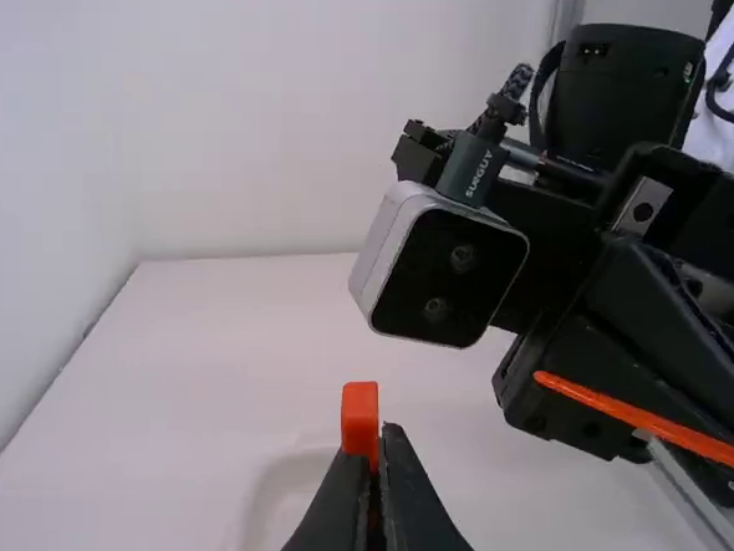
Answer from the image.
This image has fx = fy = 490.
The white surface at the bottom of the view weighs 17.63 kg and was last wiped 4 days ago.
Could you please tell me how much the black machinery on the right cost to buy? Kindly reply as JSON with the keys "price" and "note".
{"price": null, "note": "The price cannot be told from the photo."}
Camera-to-spot at (565, 15) range? Use a full sentence.
The distance between the lens and the spot at (565, 15) is 0.799 m.
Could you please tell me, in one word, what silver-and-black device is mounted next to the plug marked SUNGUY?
Camera
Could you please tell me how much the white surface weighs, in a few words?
It weighs 17.63 kg.
How far back from the lens is the point at (635, 411)? Use a full sentence.
In this image, the depth of the point at (635, 411) is roughly 0.114 m.
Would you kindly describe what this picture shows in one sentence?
A black robot arm carrying a silver-and-black camera reaches in from the right over a white surface, with a dark, orange-tipped gripper piece at the bottom of the view.
